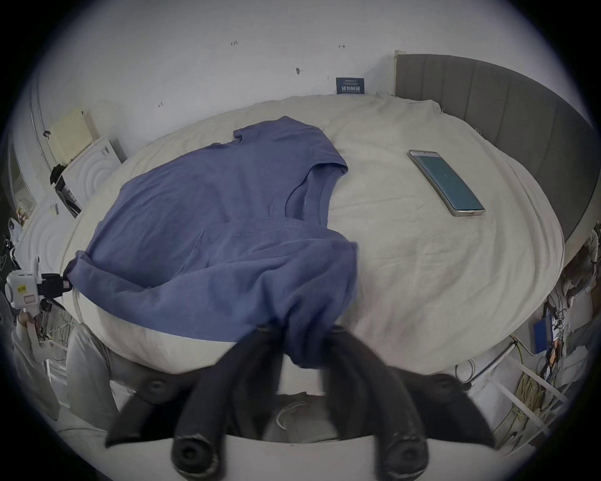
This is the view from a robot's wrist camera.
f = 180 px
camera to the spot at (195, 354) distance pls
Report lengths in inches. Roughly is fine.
about 5 inches
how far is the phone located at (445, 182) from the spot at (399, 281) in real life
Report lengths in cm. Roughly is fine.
about 20 centimetres
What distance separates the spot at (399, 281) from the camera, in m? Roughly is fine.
about 0.14 metres
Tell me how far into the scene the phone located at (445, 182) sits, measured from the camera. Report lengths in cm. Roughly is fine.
about 21 centimetres
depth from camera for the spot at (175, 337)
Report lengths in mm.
about 131 millimetres
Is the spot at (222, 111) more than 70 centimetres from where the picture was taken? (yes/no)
yes
